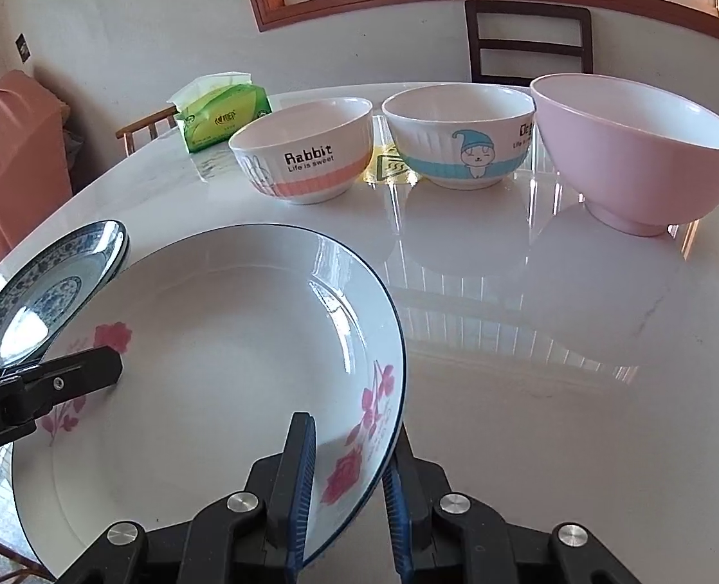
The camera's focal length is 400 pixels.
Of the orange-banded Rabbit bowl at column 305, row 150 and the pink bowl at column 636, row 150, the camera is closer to the pink bowl.
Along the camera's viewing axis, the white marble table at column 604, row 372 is 5.8 in out.
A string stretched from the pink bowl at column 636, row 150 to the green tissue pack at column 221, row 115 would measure 19.8 in.
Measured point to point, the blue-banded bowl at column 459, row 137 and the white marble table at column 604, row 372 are 6.3 in apart.
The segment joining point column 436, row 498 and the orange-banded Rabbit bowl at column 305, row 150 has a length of 8.9 in.
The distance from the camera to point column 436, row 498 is 3.0 in.
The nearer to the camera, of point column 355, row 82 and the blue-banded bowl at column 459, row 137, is the blue-banded bowl at column 459, row 137.
